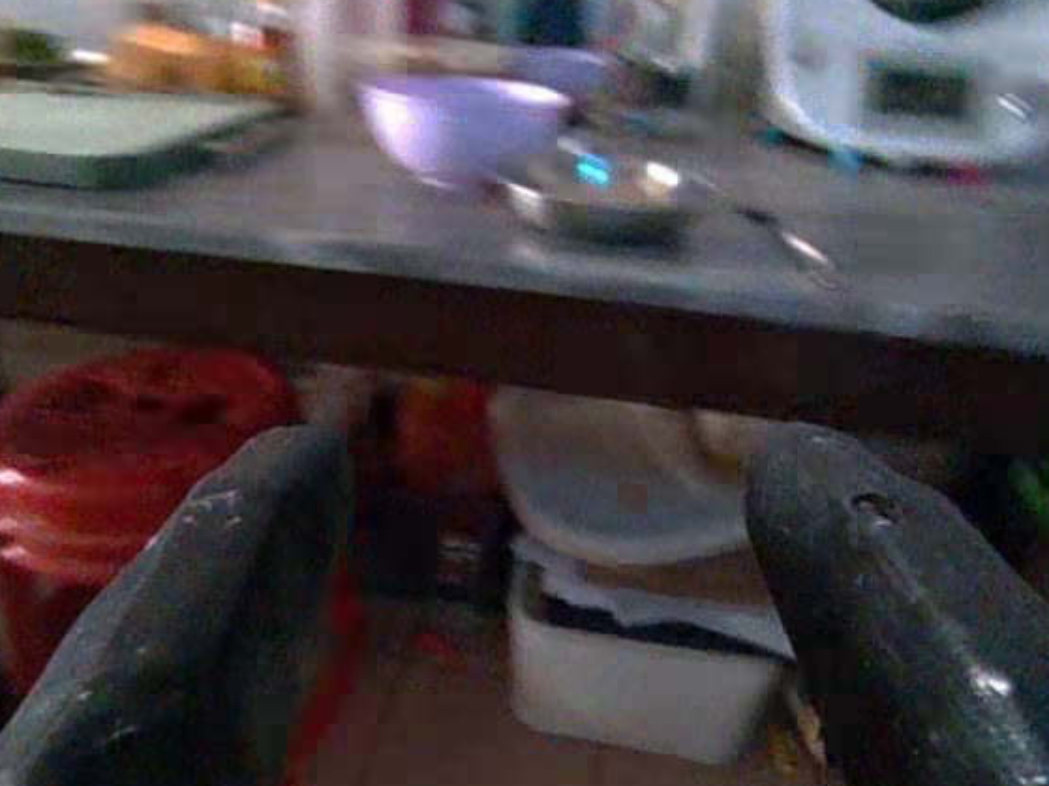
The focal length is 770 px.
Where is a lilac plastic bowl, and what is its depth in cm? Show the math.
Position in the image: (456, 132)
Opposite edges: (372, 131), (558, 131)
Apparent size = 558 − 372 = 186 px
Actual size ≈ 12.3 cm
Distance = focal length × actual size ÷ apparent size = 770 × 12.3 ÷ 186 = 50.9 cm
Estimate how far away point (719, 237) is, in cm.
46.7
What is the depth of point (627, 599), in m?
0.81
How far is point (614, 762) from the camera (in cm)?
92.0
